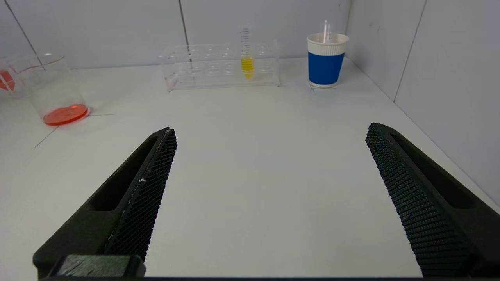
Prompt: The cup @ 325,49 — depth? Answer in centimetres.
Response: 45.8cm

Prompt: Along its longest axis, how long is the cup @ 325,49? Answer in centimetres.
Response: 10.5cm

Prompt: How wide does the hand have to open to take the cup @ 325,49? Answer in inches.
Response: 2.5in

